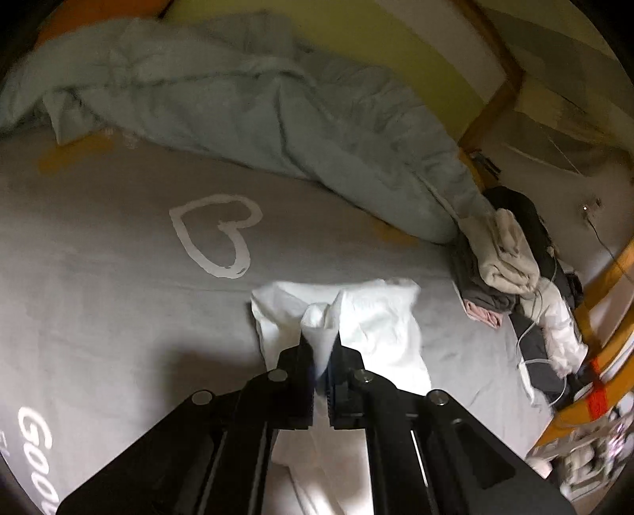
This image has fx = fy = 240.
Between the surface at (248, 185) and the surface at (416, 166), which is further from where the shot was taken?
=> I'd go with the surface at (416, 166).
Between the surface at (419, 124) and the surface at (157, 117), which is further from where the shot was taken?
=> I'd go with the surface at (419, 124).
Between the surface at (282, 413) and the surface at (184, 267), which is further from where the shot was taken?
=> I'd go with the surface at (184, 267).
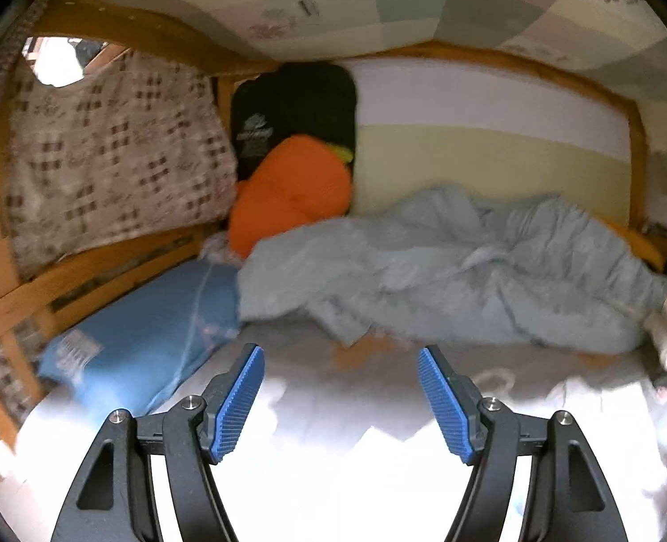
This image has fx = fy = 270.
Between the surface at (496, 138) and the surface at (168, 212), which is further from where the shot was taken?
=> I'd go with the surface at (496, 138).
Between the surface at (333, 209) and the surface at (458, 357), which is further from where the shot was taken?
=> I'd go with the surface at (333, 209).
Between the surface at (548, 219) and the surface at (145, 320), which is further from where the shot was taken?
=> I'd go with the surface at (548, 219).
